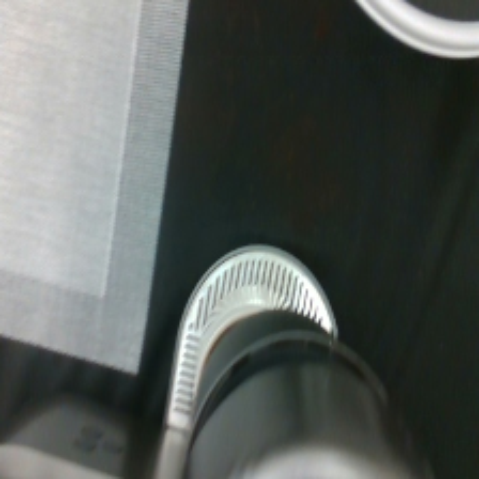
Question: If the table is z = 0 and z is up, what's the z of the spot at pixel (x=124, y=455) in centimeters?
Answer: 9.6 centimeters

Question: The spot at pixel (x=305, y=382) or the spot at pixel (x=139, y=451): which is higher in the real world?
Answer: the spot at pixel (x=305, y=382)

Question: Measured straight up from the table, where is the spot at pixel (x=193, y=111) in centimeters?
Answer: 0.0 centimeters

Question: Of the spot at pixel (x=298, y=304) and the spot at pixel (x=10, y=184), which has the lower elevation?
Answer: the spot at pixel (x=10, y=184)

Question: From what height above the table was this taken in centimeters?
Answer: 49.4 centimeters

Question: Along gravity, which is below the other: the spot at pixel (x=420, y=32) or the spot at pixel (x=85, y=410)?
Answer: the spot at pixel (x=420, y=32)

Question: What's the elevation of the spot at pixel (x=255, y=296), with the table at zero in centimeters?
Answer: 3.7 centimeters

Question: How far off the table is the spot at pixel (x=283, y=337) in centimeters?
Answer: 26.4 centimeters

